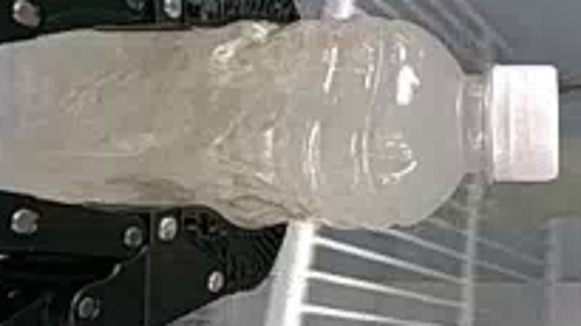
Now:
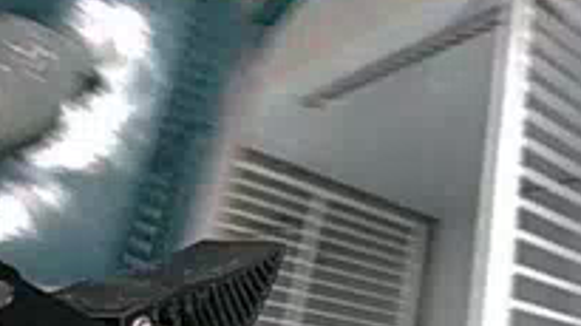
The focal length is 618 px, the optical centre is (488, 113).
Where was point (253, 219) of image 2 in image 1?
hidden
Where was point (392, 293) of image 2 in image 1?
hidden
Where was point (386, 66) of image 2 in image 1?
out of view
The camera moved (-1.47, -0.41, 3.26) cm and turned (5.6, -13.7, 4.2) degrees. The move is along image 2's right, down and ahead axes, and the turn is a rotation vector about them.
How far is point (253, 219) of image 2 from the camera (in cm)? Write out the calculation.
Match in image 1: hidden, so can't triangulate
Depth ≈ 69.4 cm
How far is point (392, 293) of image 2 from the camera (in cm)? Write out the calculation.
Match in image 1: hidden, so can't triangulate
Depth ≈ 80.2 cm
